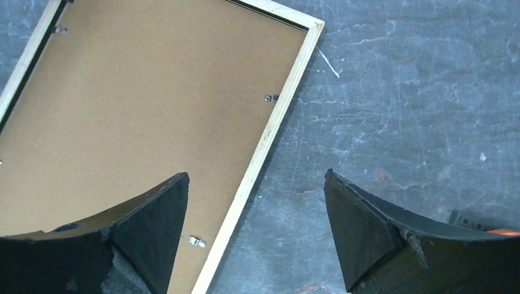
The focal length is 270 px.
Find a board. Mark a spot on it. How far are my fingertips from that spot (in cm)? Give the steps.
Where the fingertips would meet: at (255, 177), depth ≈ 15.0 cm
Board: at (134, 105), depth ≈ 34.1 cm
Ahead = object depth - fingertip depth = 34.1 - 15.0 = 19.1 cm
Right of the fingertips ≈ -15.9 cm
Down from the fingertips ≈ -7.2 cm
Total distance = √(ahead² + right² + down²) = √(19.1² + (-15.9)² + (-7.2)²) = 25.9 cm
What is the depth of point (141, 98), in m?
0.342
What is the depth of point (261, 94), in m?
0.337
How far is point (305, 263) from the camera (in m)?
0.319
